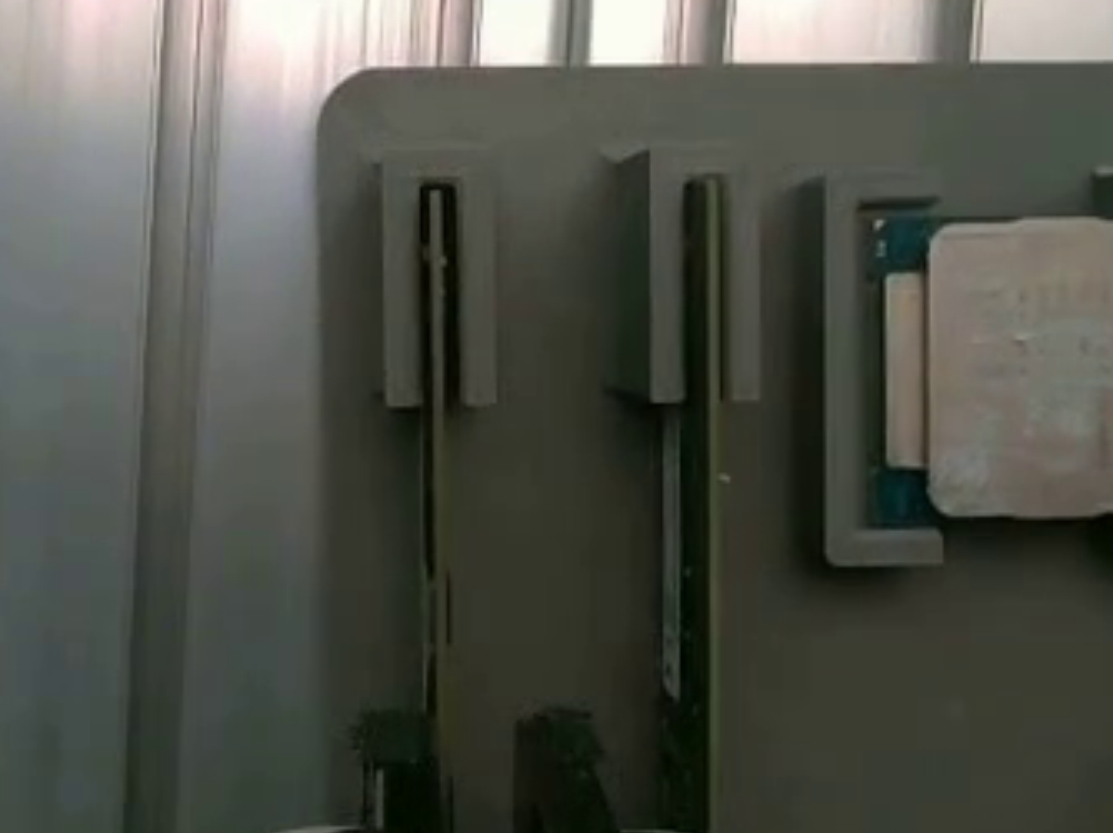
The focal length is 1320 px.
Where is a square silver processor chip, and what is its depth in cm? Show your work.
Location: (1068, 371)
Edges: (1066, 218), (1066, 518)
Size in the image = 518 - 218 = 300 px
Physical size ~ 4.4 cm
Distance from the camera = focal length * physical size / size in the image = 1320 * 4.4 / 300 = 19.4 cm
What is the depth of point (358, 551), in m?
0.202
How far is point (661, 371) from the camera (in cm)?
18.0
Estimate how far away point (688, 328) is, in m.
0.180
